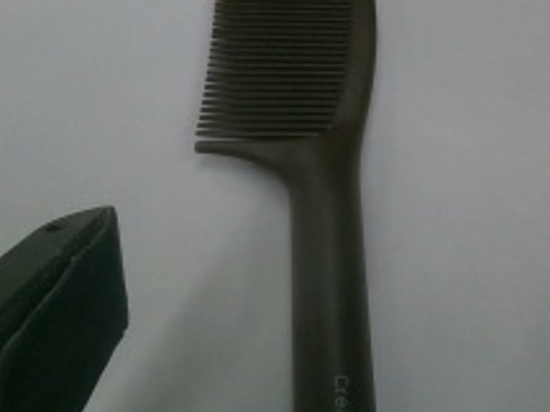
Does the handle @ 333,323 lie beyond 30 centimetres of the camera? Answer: No
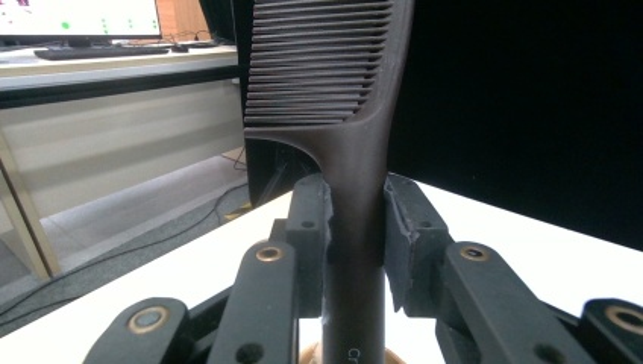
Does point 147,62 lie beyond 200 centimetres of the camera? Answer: No
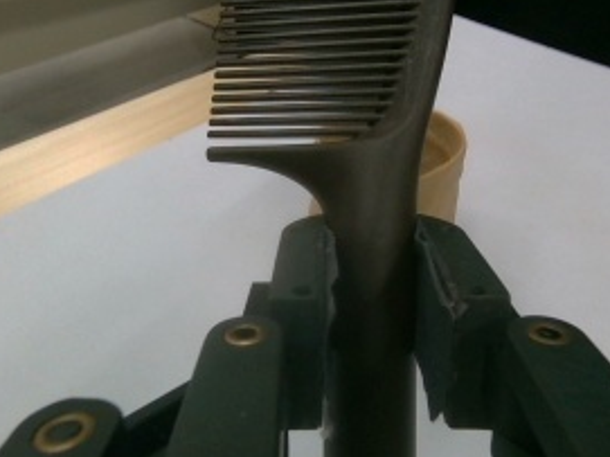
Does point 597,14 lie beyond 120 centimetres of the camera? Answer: No
